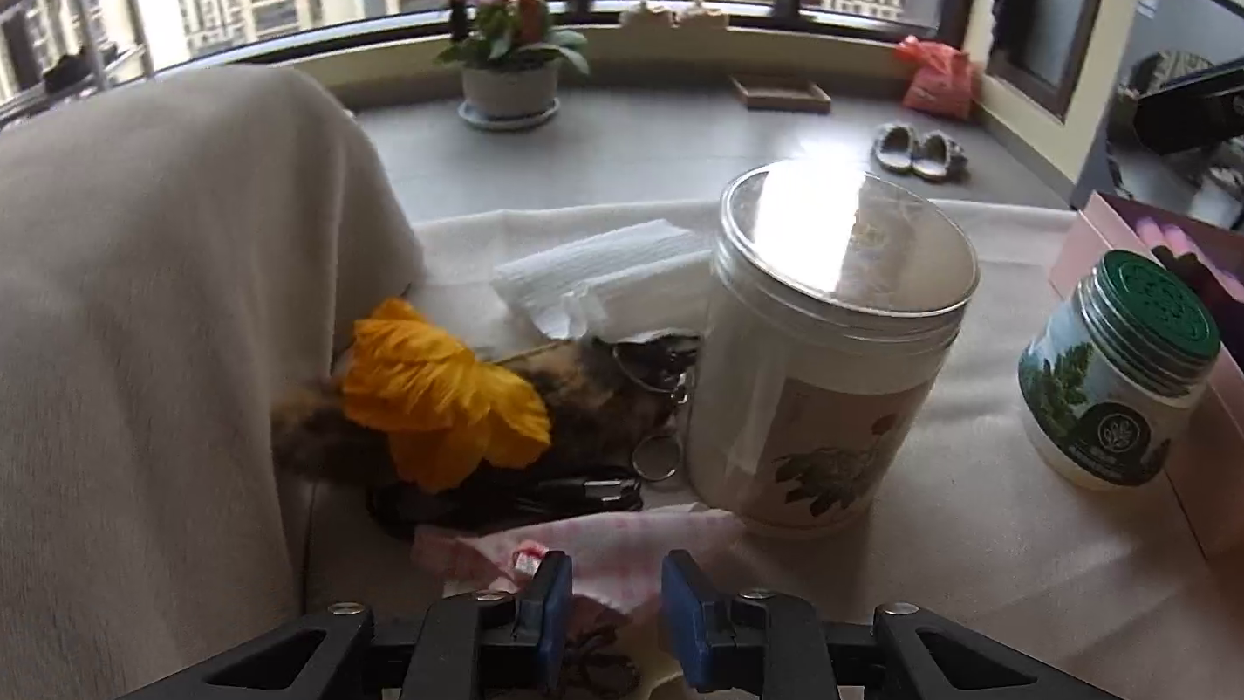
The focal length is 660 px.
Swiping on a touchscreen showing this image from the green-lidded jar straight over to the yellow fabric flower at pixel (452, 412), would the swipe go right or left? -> left
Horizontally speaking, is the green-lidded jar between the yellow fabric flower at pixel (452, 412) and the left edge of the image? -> no
